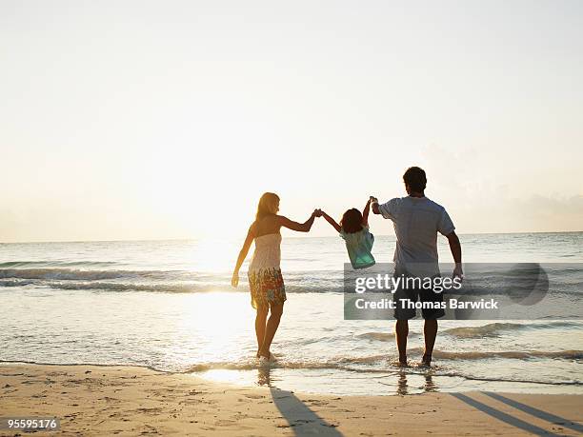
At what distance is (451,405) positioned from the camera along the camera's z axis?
5004 mm

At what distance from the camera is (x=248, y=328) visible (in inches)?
388

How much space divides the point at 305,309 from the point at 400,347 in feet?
19.5

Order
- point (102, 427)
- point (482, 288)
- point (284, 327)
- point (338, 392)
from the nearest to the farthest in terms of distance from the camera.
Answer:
point (102, 427) → point (338, 392) → point (284, 327) → point (482, 288)

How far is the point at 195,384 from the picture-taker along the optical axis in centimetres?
599

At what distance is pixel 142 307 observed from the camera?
13898 mm

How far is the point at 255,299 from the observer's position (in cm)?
736

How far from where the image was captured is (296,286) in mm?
19875

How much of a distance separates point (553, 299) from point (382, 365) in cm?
1042

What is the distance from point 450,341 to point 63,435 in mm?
5758

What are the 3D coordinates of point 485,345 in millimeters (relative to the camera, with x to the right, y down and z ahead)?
(2569, 1679, 8211)

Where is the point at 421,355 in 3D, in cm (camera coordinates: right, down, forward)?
(160, 169, 762)

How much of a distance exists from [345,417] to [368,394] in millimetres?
953

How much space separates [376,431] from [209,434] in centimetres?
114

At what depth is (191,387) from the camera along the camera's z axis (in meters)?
5.81

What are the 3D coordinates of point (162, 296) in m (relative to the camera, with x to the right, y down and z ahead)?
(-3.58, 2.17, 17.19)

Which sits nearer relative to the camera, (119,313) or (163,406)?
(163,406)

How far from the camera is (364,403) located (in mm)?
5109

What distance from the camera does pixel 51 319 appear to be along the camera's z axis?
37.1 feet

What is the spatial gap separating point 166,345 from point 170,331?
118 centimetres

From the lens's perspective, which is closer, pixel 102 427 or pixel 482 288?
pixel 102 427

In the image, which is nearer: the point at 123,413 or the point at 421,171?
the point at 123,413

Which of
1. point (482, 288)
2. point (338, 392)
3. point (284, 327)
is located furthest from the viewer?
point (482, 288)
